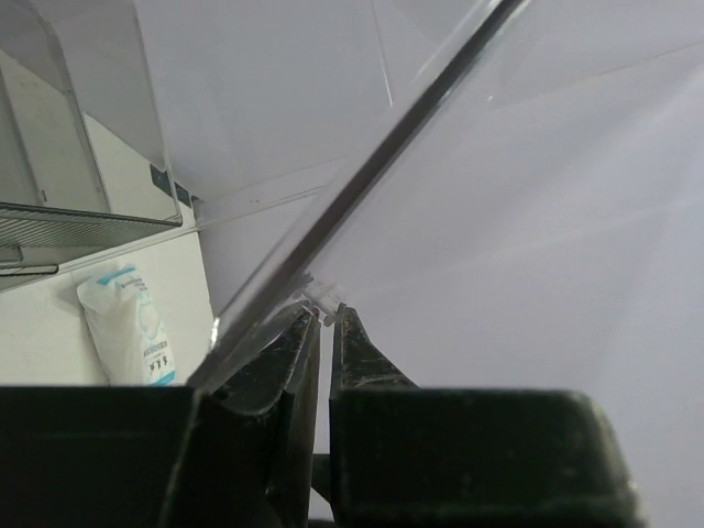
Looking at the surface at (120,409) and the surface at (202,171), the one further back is the surface at (202,171).
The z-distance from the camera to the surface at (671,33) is 64.8 cm.
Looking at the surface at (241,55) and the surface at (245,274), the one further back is the surface at (245,274).
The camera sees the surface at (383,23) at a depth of 48.0 cm.
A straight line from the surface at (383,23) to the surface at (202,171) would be 36.6 cm long.
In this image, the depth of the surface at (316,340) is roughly 11.9 cm.
